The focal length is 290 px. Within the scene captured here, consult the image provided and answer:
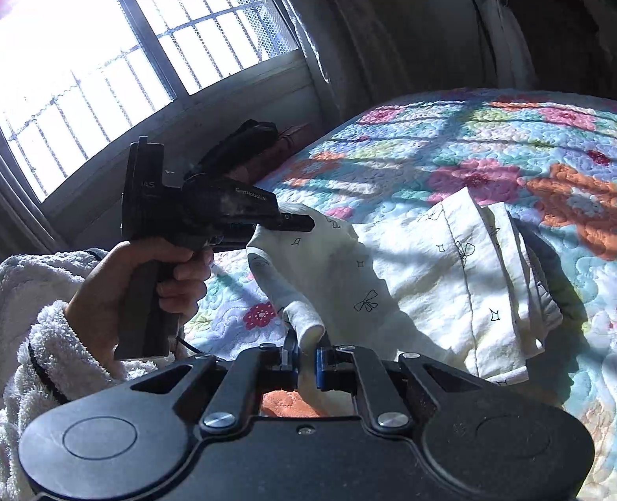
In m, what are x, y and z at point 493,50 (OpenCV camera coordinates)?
(0.771, -0.853, 0.829)

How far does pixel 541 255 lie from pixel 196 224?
1.088 ft

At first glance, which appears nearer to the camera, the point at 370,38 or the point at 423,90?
the point at 370,38

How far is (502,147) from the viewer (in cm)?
42.0

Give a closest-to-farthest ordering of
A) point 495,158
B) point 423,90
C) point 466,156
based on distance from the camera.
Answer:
point 495,158 → point 466,156 → point 423,90

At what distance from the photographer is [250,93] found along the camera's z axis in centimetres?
108.4

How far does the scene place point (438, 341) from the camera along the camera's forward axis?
0.646ft

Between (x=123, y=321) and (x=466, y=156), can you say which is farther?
(x=466, y=156)

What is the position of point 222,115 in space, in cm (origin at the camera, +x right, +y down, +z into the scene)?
(-33.5, -53.9, 103.8)

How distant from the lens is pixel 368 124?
2.688 ft

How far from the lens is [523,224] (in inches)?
10.69

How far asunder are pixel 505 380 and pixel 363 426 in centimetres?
15.2

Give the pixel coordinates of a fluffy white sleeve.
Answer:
(33, 310)

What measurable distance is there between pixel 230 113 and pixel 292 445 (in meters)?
1.21

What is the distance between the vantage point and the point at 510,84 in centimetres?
79.4

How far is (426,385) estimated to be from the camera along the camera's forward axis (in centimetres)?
6.7

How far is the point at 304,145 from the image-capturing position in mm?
918

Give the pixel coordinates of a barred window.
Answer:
(111, 74)

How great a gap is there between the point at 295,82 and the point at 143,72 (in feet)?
2.33
